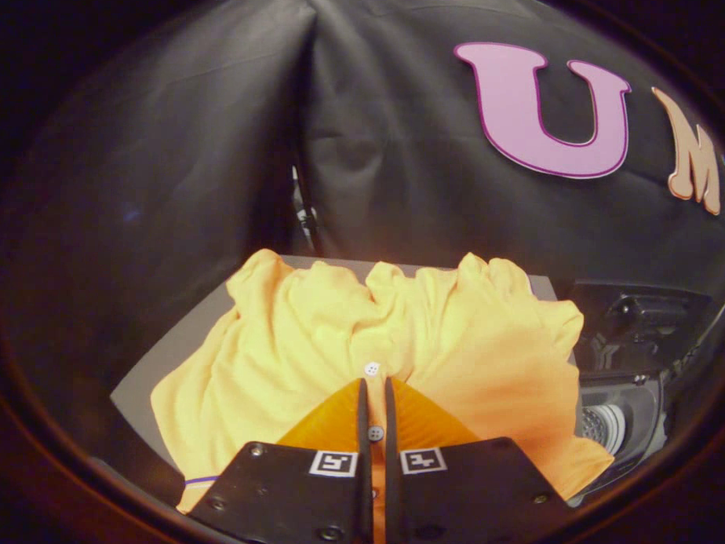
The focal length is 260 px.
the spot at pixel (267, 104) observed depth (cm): 28
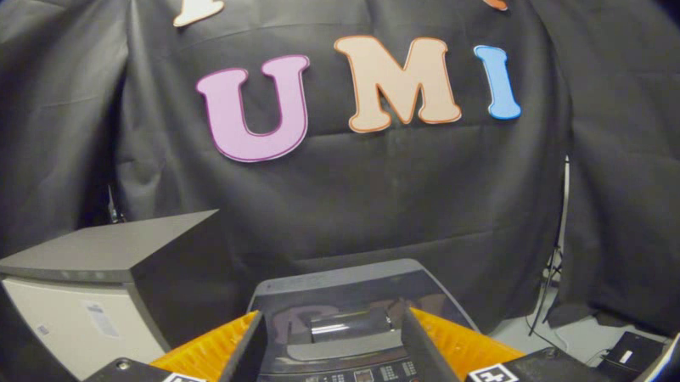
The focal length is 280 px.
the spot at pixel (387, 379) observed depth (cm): 27
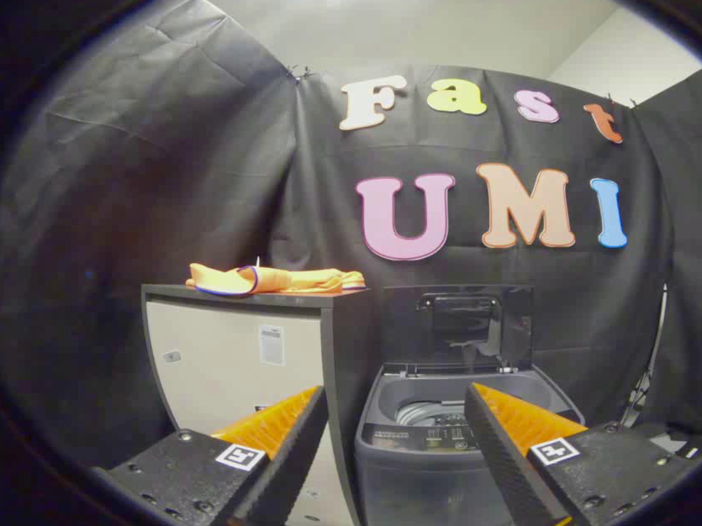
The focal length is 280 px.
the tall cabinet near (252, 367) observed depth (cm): 33
